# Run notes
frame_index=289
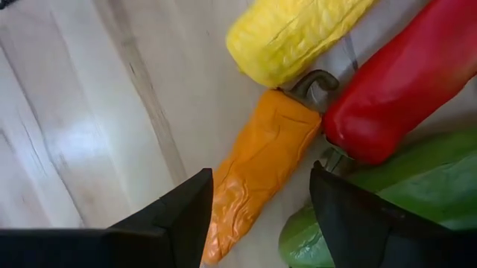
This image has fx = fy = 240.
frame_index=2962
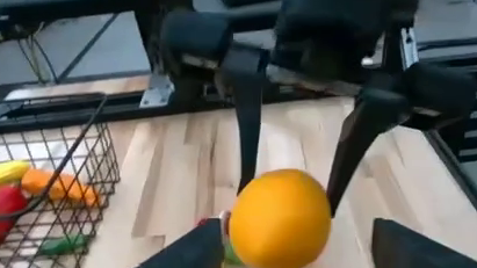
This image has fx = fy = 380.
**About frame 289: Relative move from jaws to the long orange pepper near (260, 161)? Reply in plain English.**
To get to the long orange pepper near (260, 161): 0.0 cm left, 0.3 cm up and 1.2 cm forward.

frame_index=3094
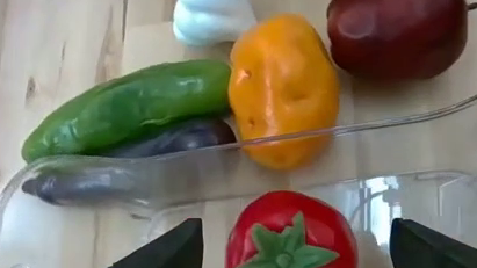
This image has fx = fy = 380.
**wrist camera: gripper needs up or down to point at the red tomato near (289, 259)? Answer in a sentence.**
Shift down, then it points at the red tomato near (289, 259).

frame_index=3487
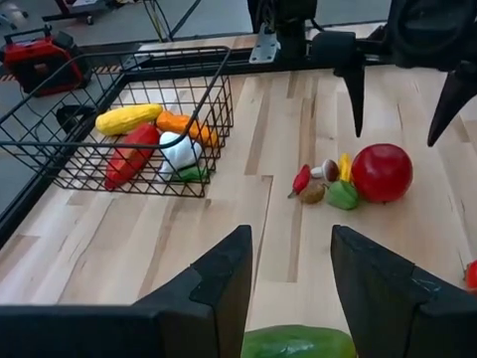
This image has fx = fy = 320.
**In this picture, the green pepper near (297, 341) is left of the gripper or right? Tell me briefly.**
Right for the green pepper near (297, 341).

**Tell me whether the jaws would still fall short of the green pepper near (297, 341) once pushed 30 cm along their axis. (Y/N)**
N.

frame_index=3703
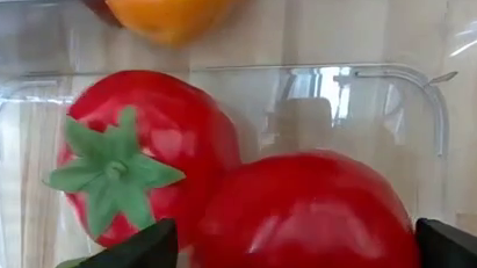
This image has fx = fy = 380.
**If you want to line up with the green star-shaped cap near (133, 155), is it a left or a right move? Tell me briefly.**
Left.

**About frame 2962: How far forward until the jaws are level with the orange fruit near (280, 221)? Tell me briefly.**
About 6.4 cm along the axis.

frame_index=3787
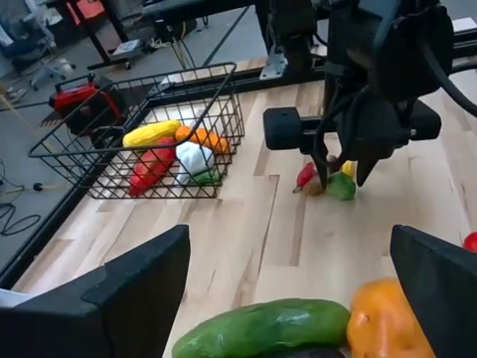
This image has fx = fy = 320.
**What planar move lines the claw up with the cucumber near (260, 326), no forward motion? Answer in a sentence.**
1.3 cm left and 15.9 cm down should do it.

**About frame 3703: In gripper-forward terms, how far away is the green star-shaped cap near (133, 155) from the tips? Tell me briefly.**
Around 1.9 cm to go.

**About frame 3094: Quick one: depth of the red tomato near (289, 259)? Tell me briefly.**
Looks like 17.2 cm.

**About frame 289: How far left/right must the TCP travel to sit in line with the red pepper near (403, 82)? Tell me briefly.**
Probably 5.5 cm right.

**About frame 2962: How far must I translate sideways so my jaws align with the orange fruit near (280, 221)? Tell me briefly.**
0.3 cm left, roughly.

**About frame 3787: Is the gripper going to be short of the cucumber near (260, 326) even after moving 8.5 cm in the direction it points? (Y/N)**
Y.

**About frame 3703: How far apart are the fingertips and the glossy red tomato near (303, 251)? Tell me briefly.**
Approximately 1.4 cm.

